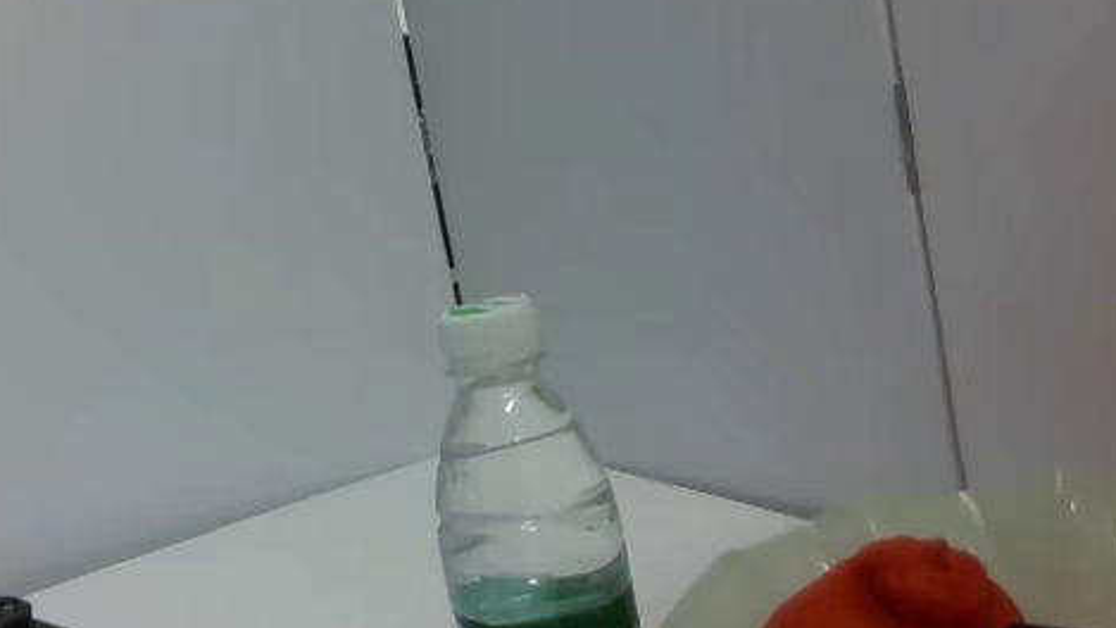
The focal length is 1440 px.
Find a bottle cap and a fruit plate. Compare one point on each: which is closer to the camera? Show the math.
Bottle cap: at (488, 336), depth ≈ 44.9 cm
Fruit plate: at (1052, 538), depth ≈ 54.3 cm
Comparison: 44.9 < 54.3
Closer: bottle cap
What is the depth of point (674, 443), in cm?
81.7
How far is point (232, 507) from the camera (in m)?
0.938
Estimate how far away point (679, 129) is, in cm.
74.4
